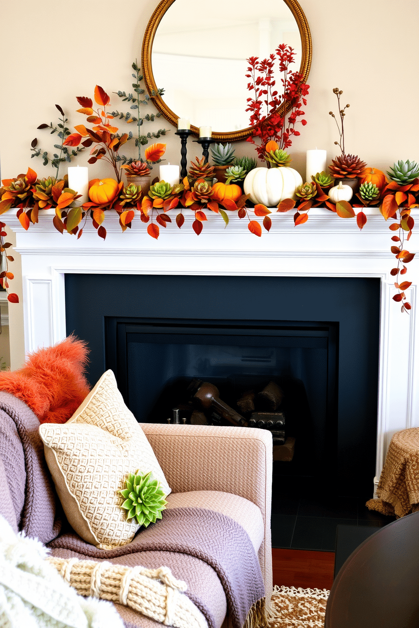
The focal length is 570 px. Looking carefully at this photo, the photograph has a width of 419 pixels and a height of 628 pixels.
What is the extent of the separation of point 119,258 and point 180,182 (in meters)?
0.42

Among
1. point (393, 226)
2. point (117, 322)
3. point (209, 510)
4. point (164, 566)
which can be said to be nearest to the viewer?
point (164, 566)

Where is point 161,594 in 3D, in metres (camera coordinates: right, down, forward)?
(-0.09, 0.55, 1.13)

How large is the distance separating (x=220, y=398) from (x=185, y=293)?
543 millimetres

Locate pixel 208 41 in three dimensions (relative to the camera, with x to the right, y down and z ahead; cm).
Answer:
(-1, -113, 237)

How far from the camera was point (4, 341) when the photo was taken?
3129 millimetres

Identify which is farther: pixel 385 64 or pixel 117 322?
pixel 117 322

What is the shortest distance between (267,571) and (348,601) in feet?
2.55

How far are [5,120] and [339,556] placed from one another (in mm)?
2190

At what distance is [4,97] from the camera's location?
8.20 feet

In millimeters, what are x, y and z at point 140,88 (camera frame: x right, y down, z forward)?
(-288, -944, 2404)

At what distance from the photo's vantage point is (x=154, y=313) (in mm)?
2549

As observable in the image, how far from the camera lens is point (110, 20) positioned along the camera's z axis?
94.3 inches

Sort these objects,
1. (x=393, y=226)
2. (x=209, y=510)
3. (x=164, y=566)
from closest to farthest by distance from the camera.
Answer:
(x=164, y=566), (x=209, y=510), (x=393, y=226)

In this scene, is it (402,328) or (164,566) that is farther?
(402,328)

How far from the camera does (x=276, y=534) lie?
226cm

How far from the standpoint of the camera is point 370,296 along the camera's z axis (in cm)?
236

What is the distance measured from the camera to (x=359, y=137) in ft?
7.49

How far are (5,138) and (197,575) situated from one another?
2.04 m

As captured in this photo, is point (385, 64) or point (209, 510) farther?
point (385, 64)

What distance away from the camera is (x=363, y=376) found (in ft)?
7.90

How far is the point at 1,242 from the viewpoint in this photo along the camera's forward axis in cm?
248

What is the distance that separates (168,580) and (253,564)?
414mm
